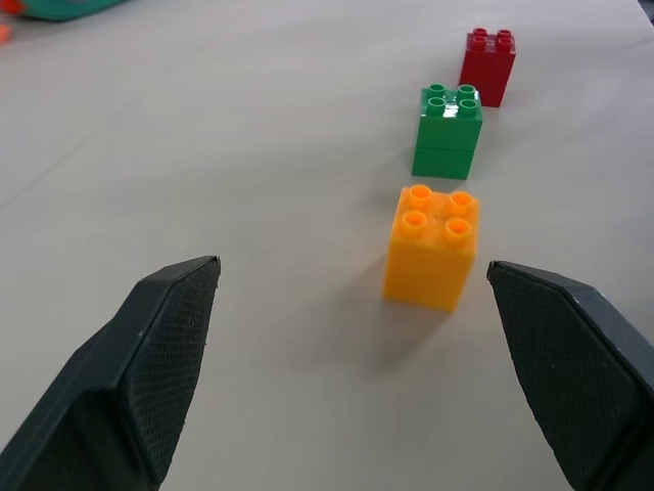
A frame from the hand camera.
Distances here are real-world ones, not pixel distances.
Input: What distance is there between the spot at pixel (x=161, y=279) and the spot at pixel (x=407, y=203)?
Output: 10.7cm.
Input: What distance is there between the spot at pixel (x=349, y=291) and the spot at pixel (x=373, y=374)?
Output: 4.1cm.
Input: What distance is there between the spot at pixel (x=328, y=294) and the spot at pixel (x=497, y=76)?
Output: 19.3cm.
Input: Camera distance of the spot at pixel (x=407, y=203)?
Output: 15.9cm.
